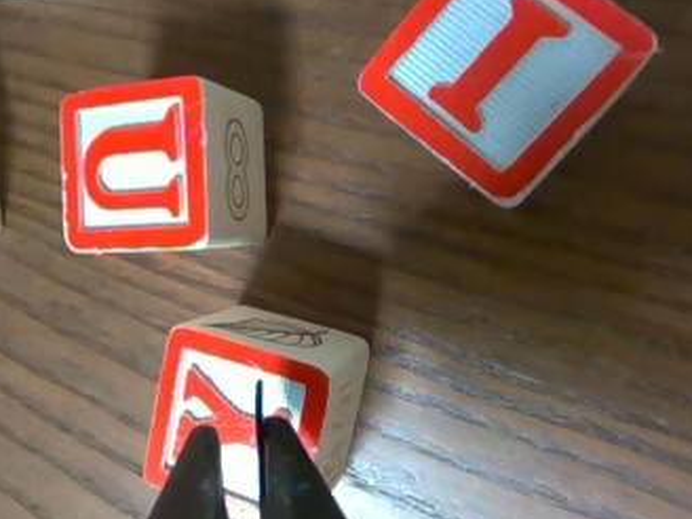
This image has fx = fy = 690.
Has the spot at pixel x=26, y=342 got more than 10 in of space between it and the camera? Answer yes or no. -> no
Point to a red-lettered cube, then give the depth in inches. It may not be in the frame, in which case answer unknown. -> x=283, y=385, 4.4 in
